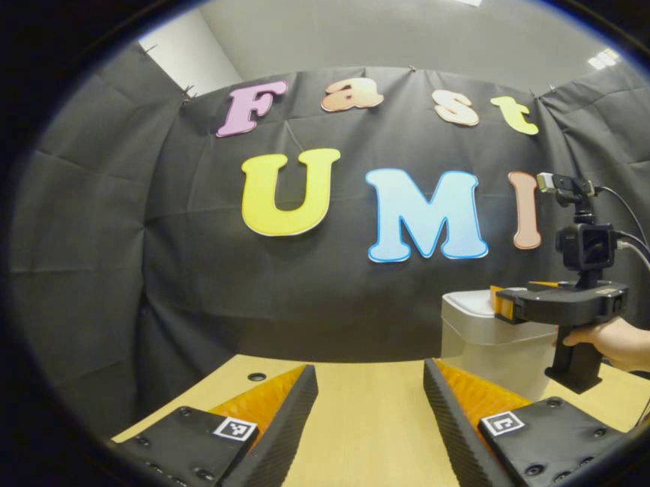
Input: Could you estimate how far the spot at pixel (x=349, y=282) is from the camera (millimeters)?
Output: Around 742 mm
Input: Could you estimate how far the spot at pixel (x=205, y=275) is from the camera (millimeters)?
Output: Around 821 mm
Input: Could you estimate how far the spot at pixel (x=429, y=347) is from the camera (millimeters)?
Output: Around 679 mm
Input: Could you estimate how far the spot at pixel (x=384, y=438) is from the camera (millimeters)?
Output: Around 310 mm
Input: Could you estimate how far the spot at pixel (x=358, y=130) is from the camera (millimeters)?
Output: Around 846 mm
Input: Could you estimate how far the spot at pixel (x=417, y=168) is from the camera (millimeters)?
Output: Around 790 mm
